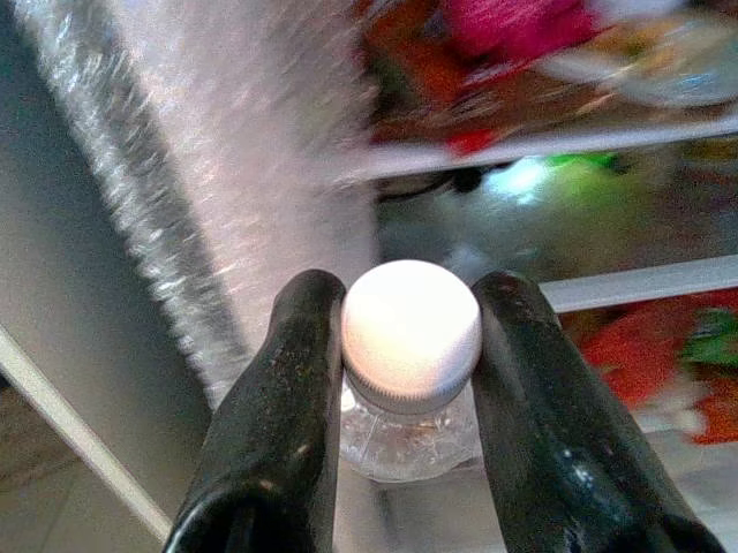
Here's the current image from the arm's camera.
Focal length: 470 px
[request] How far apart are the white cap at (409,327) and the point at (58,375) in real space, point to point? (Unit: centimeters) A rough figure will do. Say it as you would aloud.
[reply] Thirty-three centimetres
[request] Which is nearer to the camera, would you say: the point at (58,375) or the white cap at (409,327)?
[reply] The white cap at (409,327)
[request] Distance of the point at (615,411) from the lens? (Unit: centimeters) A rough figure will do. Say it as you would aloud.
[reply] Six centimetres
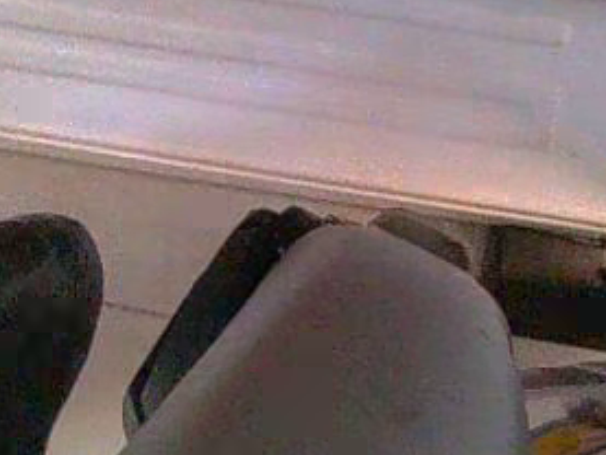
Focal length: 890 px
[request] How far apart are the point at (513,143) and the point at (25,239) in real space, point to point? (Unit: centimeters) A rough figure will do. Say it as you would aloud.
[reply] Thirty-nine centimetres
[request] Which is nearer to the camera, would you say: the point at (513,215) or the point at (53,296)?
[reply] The point at (53,296)
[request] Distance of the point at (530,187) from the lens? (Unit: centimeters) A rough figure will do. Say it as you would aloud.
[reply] Forty-six centimetres
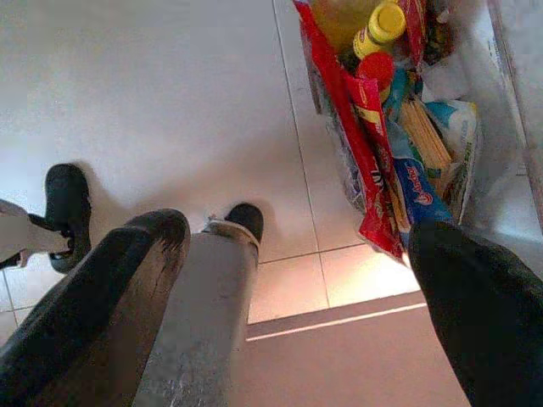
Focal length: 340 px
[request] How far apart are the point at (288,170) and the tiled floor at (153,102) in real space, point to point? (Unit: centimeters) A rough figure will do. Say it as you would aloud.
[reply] Twenty-six centimetres
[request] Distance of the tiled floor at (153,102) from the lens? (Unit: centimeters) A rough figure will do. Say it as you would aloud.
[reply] Sixty centimetres
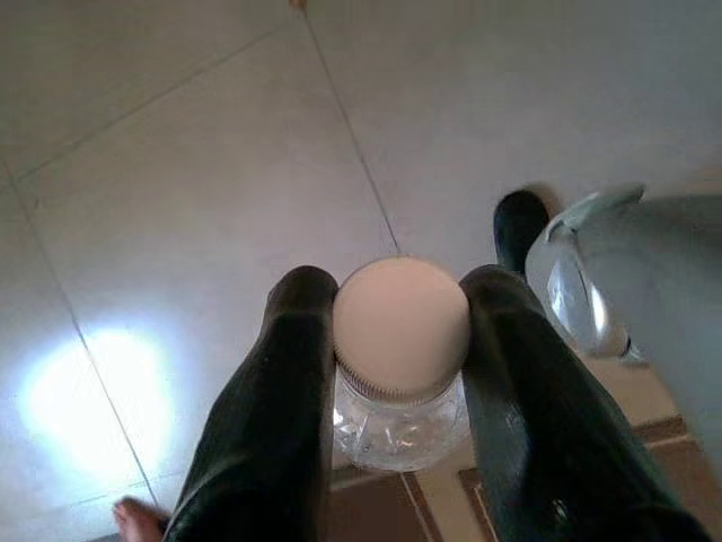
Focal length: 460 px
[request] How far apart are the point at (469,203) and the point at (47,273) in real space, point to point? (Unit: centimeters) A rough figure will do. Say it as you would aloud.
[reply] Sixty-nine centimetres
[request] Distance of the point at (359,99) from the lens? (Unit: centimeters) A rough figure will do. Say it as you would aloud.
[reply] Sixty-two centimetres
